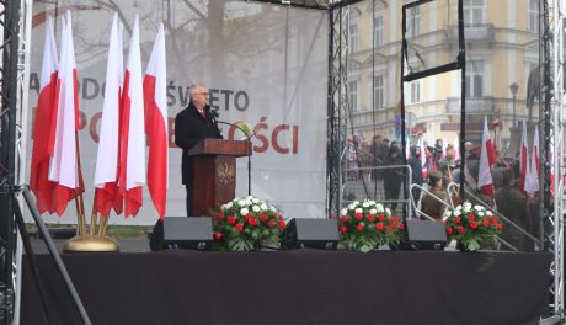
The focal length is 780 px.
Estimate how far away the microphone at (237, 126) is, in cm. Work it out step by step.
Opposite edges: (217, 120), (250, 140)
Actual size across the line of sight ≈ 35.4 cm
Apparent size = √((250 - 217)² + (140 - 120)²) = 39 px
Distance = focal length · actual size / apparent size = 780 · 35.4 / 39 = 708.0 cm
